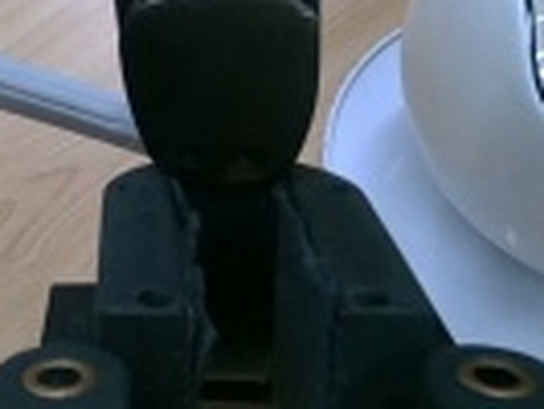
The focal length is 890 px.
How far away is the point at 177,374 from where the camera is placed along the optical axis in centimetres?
7.9

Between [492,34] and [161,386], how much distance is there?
6.06 inches

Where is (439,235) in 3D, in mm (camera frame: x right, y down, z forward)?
(49, 9, 279)

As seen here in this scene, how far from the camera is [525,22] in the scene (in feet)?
0.670

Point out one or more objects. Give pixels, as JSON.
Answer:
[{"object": "dark key fob", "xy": [218, 75]}]

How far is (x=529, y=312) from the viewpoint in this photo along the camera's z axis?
26.4cm

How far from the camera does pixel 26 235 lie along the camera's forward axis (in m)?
0.287

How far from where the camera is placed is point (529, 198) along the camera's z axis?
0.219 m

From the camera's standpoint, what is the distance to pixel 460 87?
0.222 m

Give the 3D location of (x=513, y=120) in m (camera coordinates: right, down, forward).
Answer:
(0.053, -0.019, 0.209)

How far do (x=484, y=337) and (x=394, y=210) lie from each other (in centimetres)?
4.8

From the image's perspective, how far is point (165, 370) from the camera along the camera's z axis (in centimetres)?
7.8

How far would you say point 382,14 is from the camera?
35.7cm
